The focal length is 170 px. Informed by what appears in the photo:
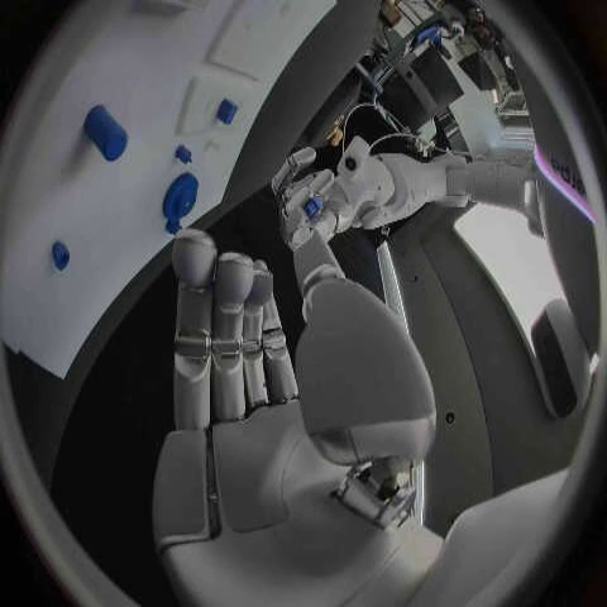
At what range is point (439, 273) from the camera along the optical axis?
1514 mm

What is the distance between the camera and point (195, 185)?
0.618ft

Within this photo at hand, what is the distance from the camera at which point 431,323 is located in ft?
4.49

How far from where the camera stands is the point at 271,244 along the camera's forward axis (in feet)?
3.37

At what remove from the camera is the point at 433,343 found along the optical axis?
127.7 cm

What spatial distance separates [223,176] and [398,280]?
2.23m

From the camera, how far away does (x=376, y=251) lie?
2.60m

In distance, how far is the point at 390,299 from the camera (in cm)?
198.4

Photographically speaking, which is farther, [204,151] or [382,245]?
[382,245]

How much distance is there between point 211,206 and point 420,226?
266.8 cm

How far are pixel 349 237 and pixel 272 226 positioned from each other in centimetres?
123.0

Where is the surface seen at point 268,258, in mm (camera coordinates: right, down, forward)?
(-176, -201, 962)

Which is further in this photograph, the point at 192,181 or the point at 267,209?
the point at 267,209

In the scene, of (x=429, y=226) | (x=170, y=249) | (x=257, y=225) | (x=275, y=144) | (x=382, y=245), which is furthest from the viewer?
(x=382, y=245)

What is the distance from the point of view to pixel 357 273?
67.42 inches

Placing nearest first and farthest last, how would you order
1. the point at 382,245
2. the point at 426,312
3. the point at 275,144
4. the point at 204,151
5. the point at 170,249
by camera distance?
the point at 204,151 → the point at 170,249 → the point at 275,144 → the point at 426,312 → the point at 382,245

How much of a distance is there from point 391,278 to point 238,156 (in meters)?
2.30

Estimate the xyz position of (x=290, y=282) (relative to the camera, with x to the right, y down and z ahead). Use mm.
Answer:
(-53, -92, 1017)

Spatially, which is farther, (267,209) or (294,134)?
(267,209)

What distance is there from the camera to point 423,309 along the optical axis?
4.978 feet

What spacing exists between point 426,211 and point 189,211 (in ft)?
9.56

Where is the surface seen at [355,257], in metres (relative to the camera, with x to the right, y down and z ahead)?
(0.651, -0.407, 1.848)

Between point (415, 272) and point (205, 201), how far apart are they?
2211 millimetres
